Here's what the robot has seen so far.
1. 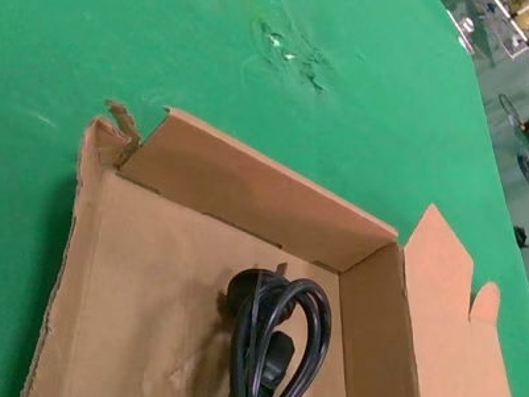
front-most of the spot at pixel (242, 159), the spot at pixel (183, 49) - the spot at pixel (242, 159)
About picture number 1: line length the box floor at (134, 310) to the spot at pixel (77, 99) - 11.7 centimetres
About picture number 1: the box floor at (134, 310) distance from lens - 25.0 centimetres
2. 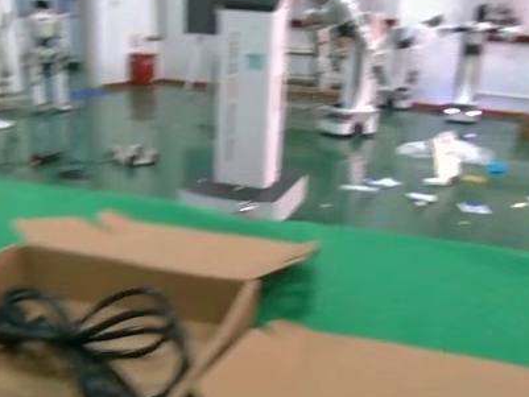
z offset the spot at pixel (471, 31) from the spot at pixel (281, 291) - 548.6 centimetres
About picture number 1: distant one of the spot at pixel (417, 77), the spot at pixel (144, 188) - the spot at pixel (417, 77)
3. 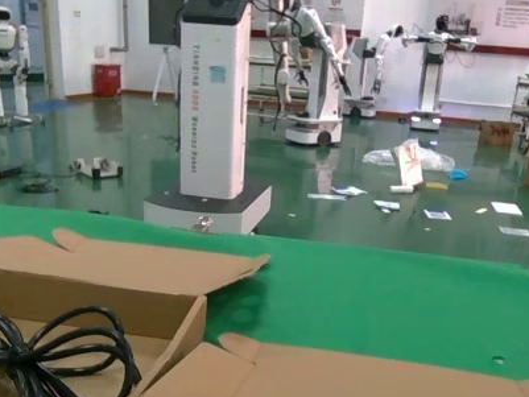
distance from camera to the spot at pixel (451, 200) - 389.8 centimetres
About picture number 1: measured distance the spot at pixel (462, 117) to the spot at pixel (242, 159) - 48.2 centimetres
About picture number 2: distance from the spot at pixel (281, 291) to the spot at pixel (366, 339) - 12.5 centimetres
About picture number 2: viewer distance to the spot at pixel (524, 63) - 601.2 centimetres
